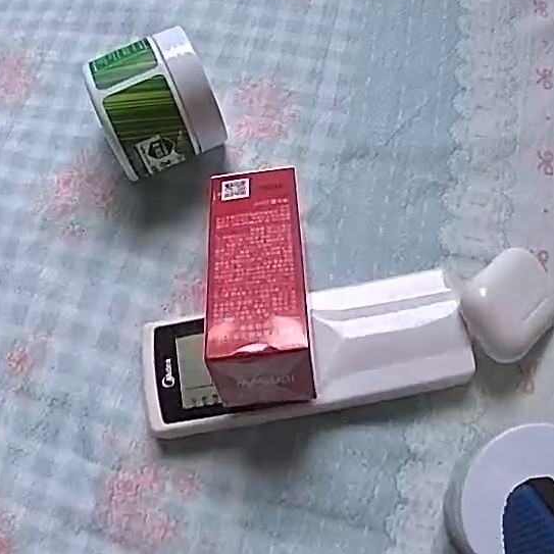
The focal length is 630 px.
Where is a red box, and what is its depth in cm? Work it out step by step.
Position in the image: (260, 361)
Edge pixels: (206, 292), (305, 284)
Span in pixels = √((305 - 206)² + (292 - 284)²) = 99 px
Real span ≈ 4.1 cm
Depth = focal length · real span / span in pixels = 630 · 4.1 / 99 = 26.1 cm
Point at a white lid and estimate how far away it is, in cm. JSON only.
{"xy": [203, 116], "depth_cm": 29.8}
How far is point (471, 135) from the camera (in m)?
0.33
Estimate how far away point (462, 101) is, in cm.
33.2
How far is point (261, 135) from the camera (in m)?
0.34
